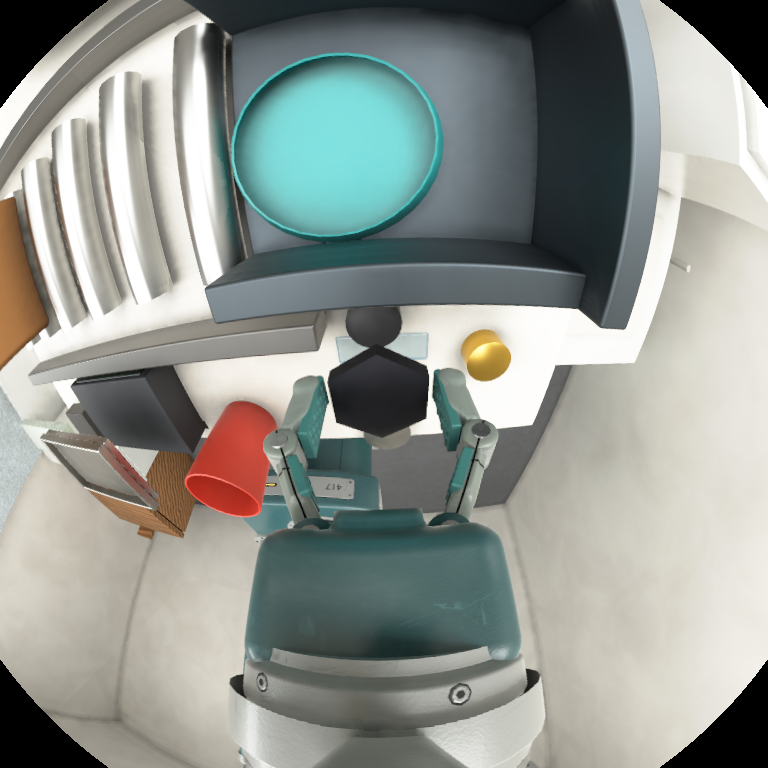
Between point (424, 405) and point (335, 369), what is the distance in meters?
0.041

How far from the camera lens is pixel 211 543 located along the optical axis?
1953mm

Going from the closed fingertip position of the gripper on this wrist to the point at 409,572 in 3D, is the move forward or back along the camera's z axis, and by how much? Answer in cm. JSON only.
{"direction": "back", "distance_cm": 7.3}

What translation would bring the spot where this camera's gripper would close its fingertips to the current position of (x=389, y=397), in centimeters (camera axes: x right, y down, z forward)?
(0.4, 0.0, -0.4)

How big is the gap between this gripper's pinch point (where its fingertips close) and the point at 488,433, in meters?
0.049

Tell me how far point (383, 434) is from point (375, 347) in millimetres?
44

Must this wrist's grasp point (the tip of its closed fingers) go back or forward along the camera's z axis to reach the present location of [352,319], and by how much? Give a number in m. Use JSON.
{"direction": "forward", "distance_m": 0.051}

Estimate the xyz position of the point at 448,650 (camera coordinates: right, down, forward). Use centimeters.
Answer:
(1.1, 4.7, 3.4)

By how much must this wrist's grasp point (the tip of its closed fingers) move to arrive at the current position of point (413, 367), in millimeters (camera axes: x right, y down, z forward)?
(14, -12, -7)

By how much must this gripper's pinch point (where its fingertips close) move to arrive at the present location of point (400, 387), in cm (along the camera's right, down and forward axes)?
(0.9, -0.4, -0.6)

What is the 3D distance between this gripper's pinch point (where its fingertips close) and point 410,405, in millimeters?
14

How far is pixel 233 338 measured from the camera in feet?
0.553

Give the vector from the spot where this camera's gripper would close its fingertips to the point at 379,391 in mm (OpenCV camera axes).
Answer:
(0, -2, -6)

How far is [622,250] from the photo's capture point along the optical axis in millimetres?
78

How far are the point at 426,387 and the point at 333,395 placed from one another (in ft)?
0.127

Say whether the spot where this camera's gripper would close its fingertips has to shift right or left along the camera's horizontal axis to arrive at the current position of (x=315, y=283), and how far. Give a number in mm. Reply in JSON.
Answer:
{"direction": "left", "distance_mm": 26}

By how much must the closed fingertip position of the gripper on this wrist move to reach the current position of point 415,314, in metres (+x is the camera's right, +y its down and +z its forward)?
(0.025, -0.056, 0.081)

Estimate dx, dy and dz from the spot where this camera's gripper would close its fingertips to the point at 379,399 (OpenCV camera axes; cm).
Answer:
(0.0, 0.1, -0.3)

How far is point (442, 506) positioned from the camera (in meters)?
2.166

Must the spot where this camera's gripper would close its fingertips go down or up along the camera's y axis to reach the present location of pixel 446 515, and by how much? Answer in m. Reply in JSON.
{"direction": "down", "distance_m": 0.029}
